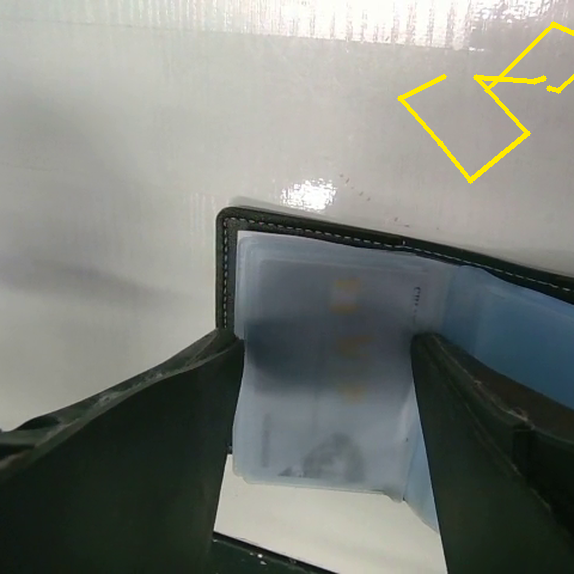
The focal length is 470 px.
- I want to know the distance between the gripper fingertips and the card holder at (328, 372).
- 1.1 cm
